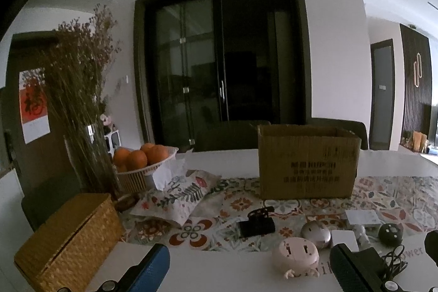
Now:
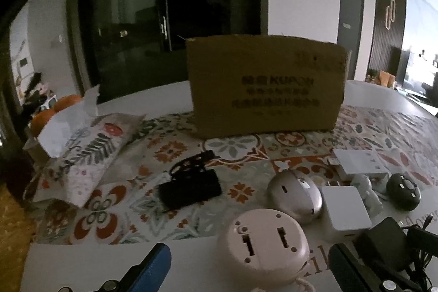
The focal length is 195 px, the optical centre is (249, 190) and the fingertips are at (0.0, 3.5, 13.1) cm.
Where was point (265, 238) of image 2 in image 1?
[297, 248]
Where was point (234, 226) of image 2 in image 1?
[282, 243]
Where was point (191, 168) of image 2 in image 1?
[260, 214]
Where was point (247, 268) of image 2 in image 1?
[287, 258]
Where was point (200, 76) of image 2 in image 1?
[265, 161]
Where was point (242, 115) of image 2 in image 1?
[290, 186]
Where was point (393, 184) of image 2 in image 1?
[382, 230]
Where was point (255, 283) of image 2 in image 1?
[290, 268]
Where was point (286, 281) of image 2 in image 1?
[305, 267]
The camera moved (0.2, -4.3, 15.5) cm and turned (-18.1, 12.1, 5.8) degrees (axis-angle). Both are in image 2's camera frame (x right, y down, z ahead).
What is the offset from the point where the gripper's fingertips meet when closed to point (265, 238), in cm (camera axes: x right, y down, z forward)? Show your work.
In image 1: (297, 248)
Lens distortion: too large to triangulate
Depth by eye ≈ 13.6 cm
Right of the camera = (x − centre x) × depth ÷ focal length = (265 − 249) × 13.6 ÷ 195 = 1.1 cm
Down from the camera = (y − centre y) × depth ÷ focal length = (238 − 190) × 13.6 ÷ 195 = 3.3 cm
From the fingertips = (right, down, depth) − fingertips = (1.1, 3.3, 13.6) − (0.0, 3.5, 13.1) = (1.1, -0.2, 0.5) cm
Would the fingertips close on that exact spot? maybe
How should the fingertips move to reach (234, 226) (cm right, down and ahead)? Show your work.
In image 1: (282, 243)
Lens distortion: small
With the camera's turn undone = (282, 243) rotated by (18.1, -12.1, -5.8) degrees = (242, 178)
Disparity in y = 178 − 226 = -48 px
Pixels from centre = 178 − 190 = -12 px
Depth = (focal length × move down − pixels from centre × move ahead) ÷ disparity = (195 × (-4.3) − (-12) × 15.5) ÷ (-48) = (-838.5 − (-186)) ÷ (-48) = -652.5 ÷ (-48) = 13.6 cm
Right of the camera = (x − centre x) × depth ÷ focal length = (234 − 249) × 13.6 ÷ 195 = -1.0 cm
Down from the camera = (y − centre y) × depth ÷ focal length = (226 − 190) × 13.6 ÷ 195 = 2.5 cm
From the fingertips = (right, down, depth) − fingertips = (-1.0, 2.5, 13.6) − (0.0, 3.5, 13.1) = (-1.0, -1.0, 0.5) cm
Would the fingertips close on that exact spot? maybe
